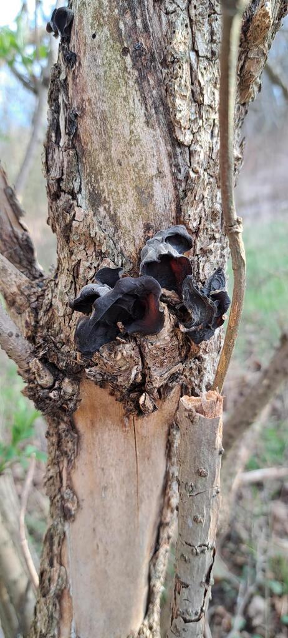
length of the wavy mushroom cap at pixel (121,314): 57 mm
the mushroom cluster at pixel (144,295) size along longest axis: 88 mm
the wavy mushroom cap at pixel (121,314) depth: 304 mm
